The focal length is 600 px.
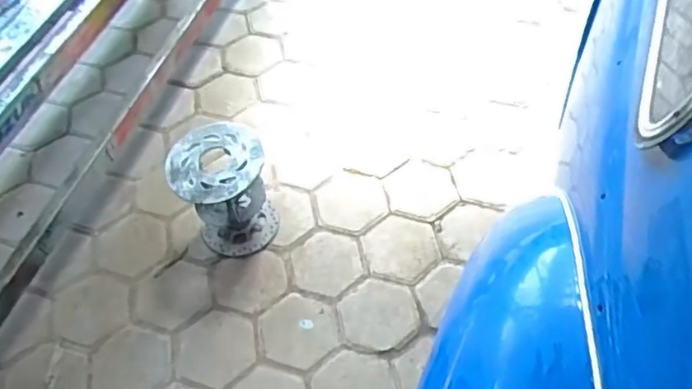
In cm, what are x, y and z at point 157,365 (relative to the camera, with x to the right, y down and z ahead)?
(-46.4, 42.1, 148.5)

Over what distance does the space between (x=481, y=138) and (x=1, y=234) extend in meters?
1.366

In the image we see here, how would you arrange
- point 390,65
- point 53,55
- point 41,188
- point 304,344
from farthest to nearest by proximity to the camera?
point 390,65 > point 41,188 > point 304,344 > point 53,55

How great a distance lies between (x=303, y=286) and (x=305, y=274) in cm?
3.9

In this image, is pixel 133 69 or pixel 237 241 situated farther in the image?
pixel 133 69

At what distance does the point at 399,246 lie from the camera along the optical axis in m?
1.610

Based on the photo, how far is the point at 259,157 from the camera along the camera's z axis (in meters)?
1.434

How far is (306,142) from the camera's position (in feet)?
5.769

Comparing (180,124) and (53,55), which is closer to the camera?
(53,55)

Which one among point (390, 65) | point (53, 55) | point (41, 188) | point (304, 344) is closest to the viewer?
point (53, 55)

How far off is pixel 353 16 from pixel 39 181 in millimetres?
1151

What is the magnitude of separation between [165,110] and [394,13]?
2.818 feet

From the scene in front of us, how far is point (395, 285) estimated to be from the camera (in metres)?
1.540

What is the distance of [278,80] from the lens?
6.331 feet

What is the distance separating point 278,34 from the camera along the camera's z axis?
2085 millimetres

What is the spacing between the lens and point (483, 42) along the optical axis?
202.7 cm

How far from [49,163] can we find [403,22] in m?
1.215

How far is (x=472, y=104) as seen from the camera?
6.315 ft

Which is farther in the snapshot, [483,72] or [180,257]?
[483,72]

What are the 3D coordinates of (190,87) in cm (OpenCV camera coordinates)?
(-48.7, -33.5, 189.1)

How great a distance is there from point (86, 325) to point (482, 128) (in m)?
1.242

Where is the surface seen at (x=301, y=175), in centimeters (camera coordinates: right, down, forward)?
(-12.8, -5.3, 172.6)

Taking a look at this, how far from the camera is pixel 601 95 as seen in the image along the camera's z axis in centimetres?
76.7
